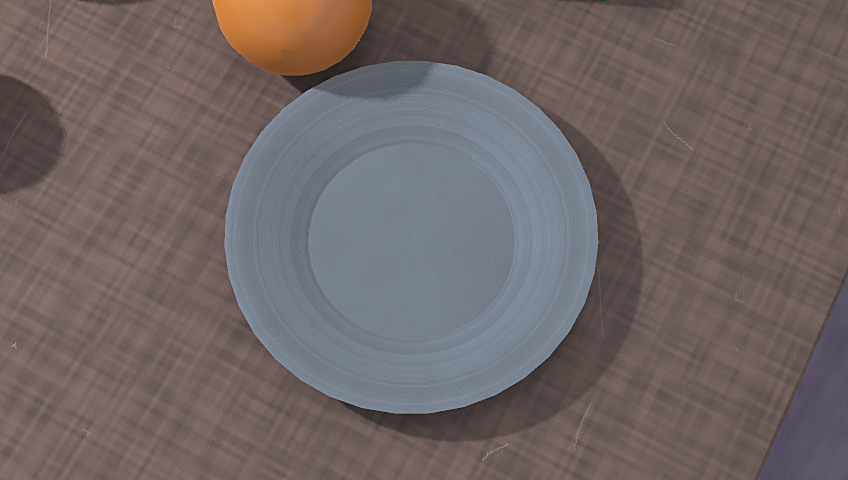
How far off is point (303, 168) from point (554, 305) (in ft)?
0.45

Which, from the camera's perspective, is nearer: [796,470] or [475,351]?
[475,351]

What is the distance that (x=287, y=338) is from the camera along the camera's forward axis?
581 mm

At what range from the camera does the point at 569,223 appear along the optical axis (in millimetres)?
601

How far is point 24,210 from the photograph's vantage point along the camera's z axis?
0.62 meters

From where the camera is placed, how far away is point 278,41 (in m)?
0.59

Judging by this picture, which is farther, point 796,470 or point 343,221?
point 796,470

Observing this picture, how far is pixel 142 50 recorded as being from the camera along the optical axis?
2.118 feet

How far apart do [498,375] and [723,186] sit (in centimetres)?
15.0

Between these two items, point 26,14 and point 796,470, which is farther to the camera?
point 796,470

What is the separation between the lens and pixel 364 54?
645mm

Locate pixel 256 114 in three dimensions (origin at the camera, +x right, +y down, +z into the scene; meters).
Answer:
(-0.083, -0.062, 0.635)

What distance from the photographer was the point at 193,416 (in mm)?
586

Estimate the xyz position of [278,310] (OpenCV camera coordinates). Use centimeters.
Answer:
(-6.7, 3.2, 58.8)

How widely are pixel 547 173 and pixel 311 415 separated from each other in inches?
6.27

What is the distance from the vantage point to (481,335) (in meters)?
0.59

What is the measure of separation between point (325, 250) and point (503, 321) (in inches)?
3.59
